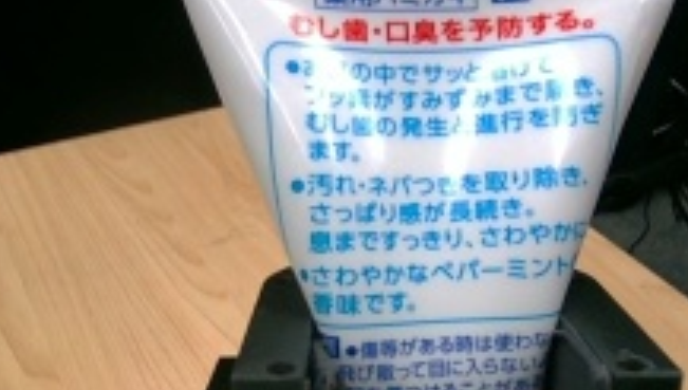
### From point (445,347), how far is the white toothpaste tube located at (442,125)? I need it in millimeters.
26 mm.

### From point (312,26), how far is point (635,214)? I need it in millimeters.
1773 mm.

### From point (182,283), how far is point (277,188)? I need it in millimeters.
334 mm.

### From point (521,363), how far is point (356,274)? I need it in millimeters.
23 mm.

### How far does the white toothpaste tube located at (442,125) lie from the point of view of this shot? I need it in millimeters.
77 mm.

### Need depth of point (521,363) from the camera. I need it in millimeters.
82 mm.

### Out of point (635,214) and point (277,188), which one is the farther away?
Point (635,214).

